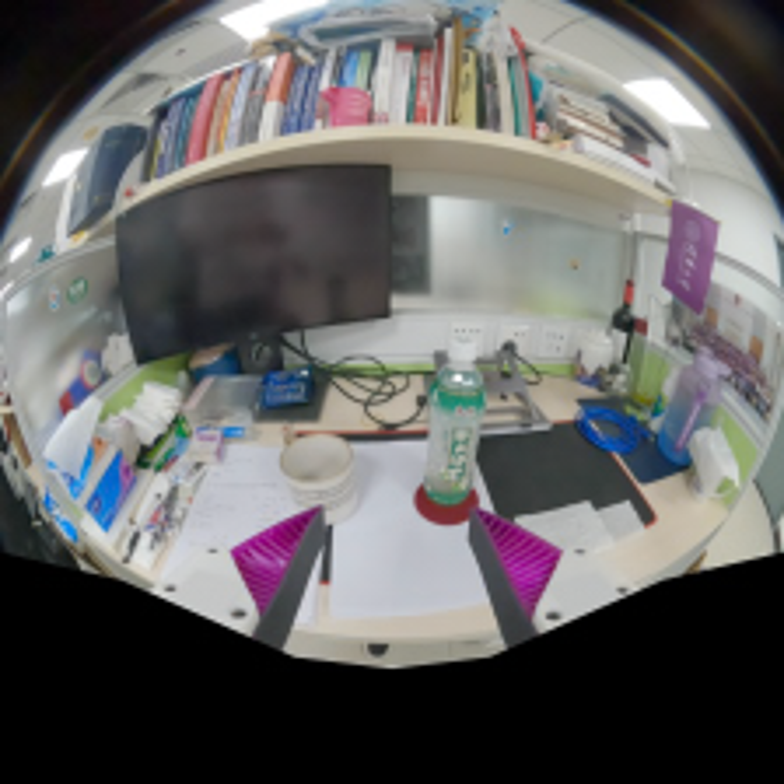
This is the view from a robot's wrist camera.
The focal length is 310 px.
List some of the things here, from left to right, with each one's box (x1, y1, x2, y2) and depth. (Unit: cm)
black computer monitor: [116, 164, 392, 364]; 46.1 cm
white ceramic mug: [280, 434, 357, 525]; 39.7 cm
white paper sheet: [329, 441, 490, 620]; 31.4 cm
red round coaster: [413, 486, 480, 525]; 36.1 cm
black mat: [480, 424, 654, 525]; 42.3 cm
white paper sheet: [514, 500, 612, 553]; 32.6 cm
blue coiled cable: [574, 406, 640, 455]; 47.4 cm

